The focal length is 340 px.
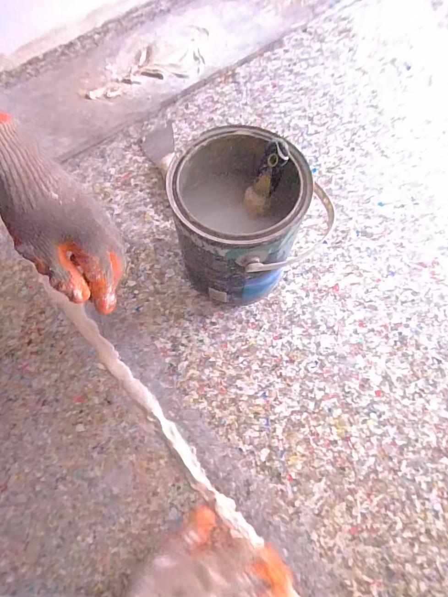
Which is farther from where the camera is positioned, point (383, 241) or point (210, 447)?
point (383, 241)

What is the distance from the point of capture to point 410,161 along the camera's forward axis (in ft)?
2.069

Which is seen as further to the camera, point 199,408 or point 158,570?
point 199,408

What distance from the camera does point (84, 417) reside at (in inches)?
18.55

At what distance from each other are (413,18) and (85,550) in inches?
45.83

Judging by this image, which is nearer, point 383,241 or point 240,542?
point 240,542

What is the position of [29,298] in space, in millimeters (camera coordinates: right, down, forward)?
(-305, 0, 532)

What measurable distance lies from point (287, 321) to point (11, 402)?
41.6cm

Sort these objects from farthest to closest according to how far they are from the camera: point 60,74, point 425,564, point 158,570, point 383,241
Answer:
point 60,74
point 383,241
point 425,564
point 158,570

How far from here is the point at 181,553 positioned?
379mm

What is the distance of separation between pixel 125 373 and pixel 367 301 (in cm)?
38.6

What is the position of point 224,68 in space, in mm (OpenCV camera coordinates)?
(1, -477, 705)

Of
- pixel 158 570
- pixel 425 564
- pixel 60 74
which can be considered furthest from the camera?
pixel 60 74

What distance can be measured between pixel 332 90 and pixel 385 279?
16.88 inches

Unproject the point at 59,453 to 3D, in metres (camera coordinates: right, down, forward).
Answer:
(-0.221, 0.208, 0.455)

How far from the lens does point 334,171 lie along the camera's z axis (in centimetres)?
62.7

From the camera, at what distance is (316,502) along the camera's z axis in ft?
1.431

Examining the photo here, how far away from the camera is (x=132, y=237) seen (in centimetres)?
57.3

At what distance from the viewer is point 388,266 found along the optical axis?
0.557 m

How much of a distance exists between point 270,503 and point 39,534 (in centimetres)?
29.1

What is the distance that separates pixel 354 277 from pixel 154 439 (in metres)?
0.392

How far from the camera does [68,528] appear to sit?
0.426 m

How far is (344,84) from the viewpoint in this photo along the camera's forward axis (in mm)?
708
